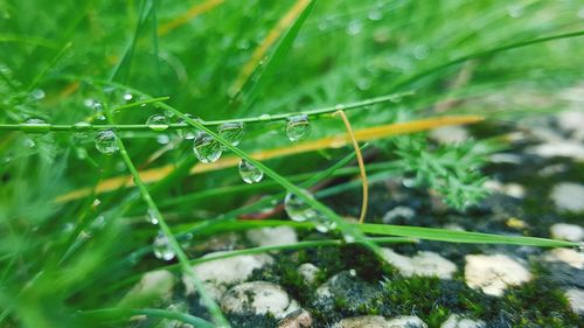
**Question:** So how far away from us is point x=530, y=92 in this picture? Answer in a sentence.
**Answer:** I'd estimate 7 inches.

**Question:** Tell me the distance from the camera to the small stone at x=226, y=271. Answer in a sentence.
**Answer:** The depth is 5 inches.

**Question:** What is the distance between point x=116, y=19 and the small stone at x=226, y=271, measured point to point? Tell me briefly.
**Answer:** About 2 inches.

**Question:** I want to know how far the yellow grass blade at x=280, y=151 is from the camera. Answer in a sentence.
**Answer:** That's 6 inches.

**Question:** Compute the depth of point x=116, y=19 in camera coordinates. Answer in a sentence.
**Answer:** Point x=116, y=19 sits about 7 inches away.

